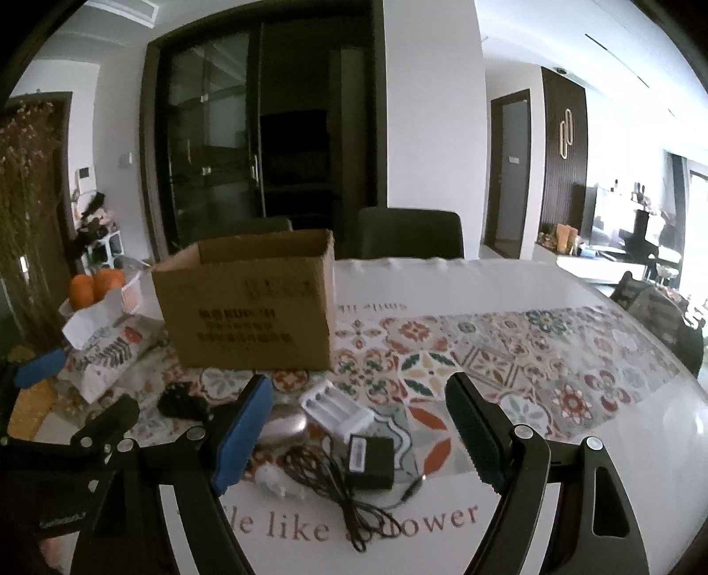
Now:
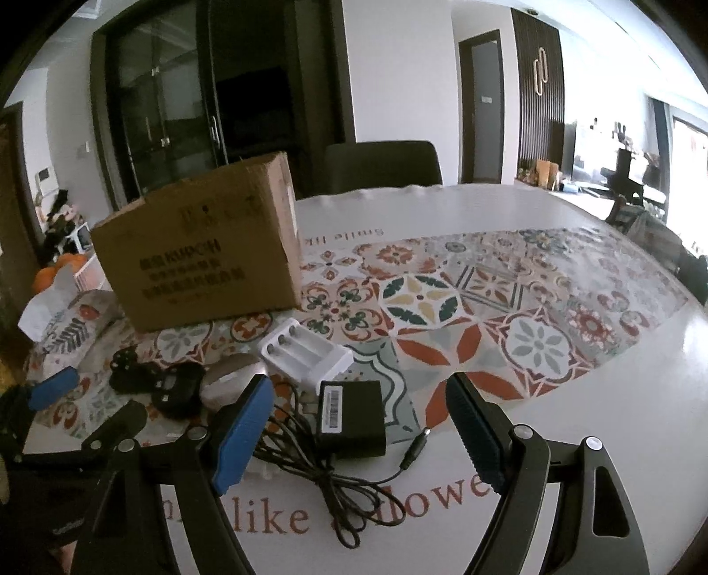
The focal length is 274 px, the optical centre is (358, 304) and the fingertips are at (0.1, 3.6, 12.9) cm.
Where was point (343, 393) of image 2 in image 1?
[366, 444]
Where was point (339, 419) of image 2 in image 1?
[362, 462]
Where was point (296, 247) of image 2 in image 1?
[334, 318]
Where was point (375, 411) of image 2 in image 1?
[387, 457]
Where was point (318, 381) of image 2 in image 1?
[347, 433]
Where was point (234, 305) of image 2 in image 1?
[278, 360]
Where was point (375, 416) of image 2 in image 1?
[387, 461]
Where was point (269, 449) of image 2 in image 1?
[307, 477]
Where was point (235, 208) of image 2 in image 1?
[292, 288]
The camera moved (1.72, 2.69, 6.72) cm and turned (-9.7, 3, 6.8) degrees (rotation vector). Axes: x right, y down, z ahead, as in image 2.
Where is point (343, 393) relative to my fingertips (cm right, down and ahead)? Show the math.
Same point in image 1: (366, 444)
Lens distortion: too large to triangulate
Depth ≈ 16.8 cm
Right of the camera ≈ -0.9 cm
Down from the camera ≈ 5.7 cm
Offset = (right, down, depth) - fingertips = (-0.9, 5.7, 16.8) - (0.1, 3.6, 12.9) = (-1.0, 2.1, 3.9) cm
Is that point where the fingertips would close? no
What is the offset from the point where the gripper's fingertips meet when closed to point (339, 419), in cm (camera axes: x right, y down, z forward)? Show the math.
Same point in image 1: (362, 462)
Lens distortion: too large to triangulate
Depth ≈ 15.1 cm
Right of the camera ≈ -1.1 cm
Down from the camera ≈ 6.8 cm
Offset = (right, down, depth) - fingertips = (-1.1, 6.8, 15.1) - (0.1, 3.6, 12.9) = (-1.2, 3.2, 2.2) cm
Is that point where the fingertips would close? no
